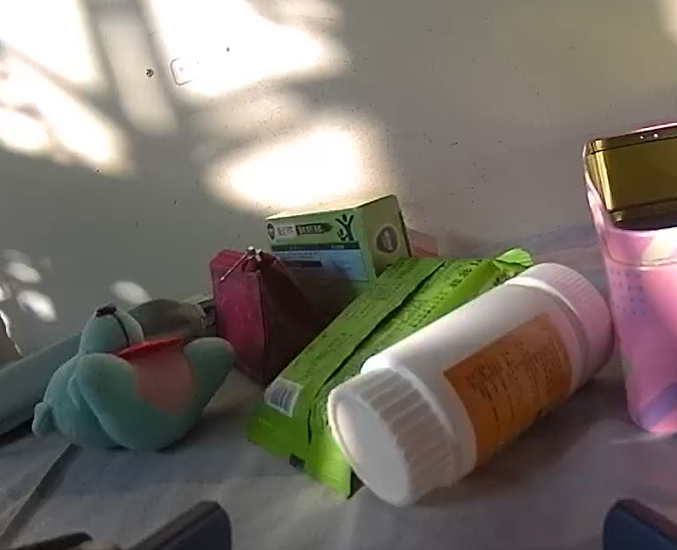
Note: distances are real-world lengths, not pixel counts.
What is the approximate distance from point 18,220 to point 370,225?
466 mm

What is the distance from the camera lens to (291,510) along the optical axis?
0.233 m

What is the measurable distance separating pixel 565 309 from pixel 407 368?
0.069m

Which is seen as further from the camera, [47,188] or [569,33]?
[47,188]

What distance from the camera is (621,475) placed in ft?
0.610

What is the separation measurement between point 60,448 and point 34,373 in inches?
2.23

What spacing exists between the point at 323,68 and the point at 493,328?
0.358 metres

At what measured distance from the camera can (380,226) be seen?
34.5cm

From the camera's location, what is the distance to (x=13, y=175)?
0.616 m

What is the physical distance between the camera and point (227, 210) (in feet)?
1.885

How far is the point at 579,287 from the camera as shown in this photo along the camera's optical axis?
0.768ft

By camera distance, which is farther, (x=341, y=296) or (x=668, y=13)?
(x=668, y=13)

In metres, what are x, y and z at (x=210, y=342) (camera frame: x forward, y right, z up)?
(0.345, -0.070, -0.036)

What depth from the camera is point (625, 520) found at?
4.23 inches

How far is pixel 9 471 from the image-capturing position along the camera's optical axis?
368mm

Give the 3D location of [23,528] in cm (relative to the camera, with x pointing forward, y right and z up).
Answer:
(28.9, -16.9, -12.4)

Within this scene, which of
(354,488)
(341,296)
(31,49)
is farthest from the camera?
(31,49)
